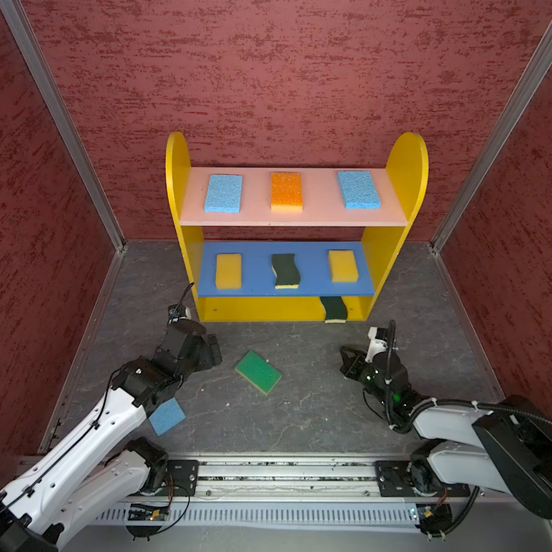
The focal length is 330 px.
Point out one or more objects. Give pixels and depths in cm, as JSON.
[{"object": "yellow foam sponge front", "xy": [344, 268], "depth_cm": 93.8}, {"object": "green scourer yellow sponge", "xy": [257, 370], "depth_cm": 90.8}, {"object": "orange scourer yellow sponge", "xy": [286, 187], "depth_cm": 75.3}, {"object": "blue sponge on shelf", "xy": [358, 190], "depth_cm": 75.8}]
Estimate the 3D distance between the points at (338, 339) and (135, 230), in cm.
83.0
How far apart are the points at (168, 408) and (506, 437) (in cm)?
70.9
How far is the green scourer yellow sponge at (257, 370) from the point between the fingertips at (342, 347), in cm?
23.8
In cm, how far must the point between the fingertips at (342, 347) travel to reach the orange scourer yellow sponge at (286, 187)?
45.5
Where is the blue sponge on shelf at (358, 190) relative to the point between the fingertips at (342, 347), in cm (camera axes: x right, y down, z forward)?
0.2, -39.1, -14.7
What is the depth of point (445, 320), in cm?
103.6
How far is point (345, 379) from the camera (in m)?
0.913
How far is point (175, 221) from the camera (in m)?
0.710
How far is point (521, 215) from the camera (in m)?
0.872
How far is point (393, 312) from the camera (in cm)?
105.8
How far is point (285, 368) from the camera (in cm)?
93.5
